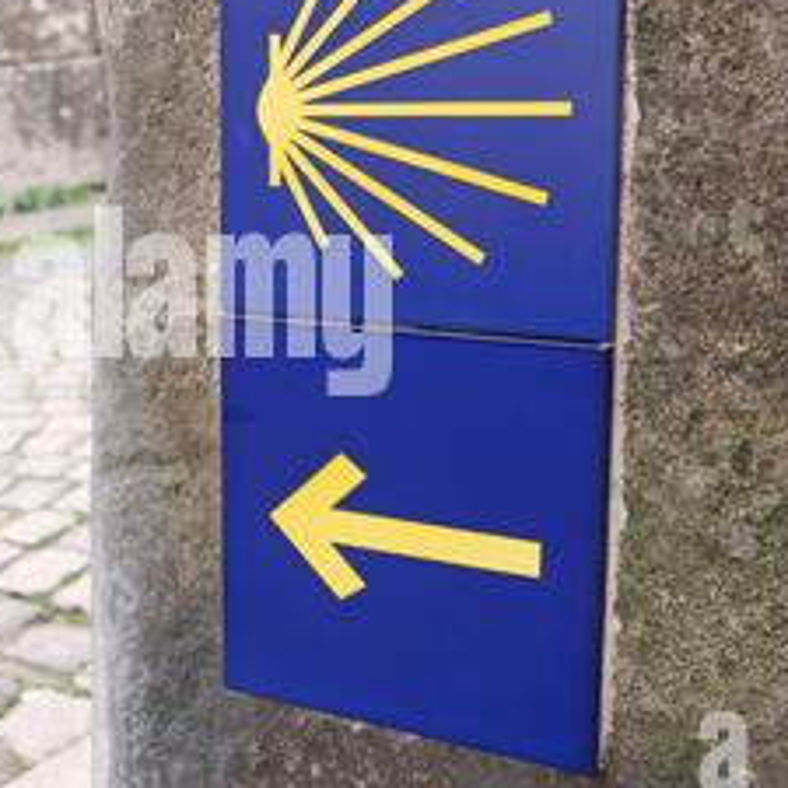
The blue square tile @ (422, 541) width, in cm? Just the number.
16.6
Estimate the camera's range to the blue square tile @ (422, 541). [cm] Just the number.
79.0
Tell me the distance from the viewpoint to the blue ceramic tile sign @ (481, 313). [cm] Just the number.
76.3
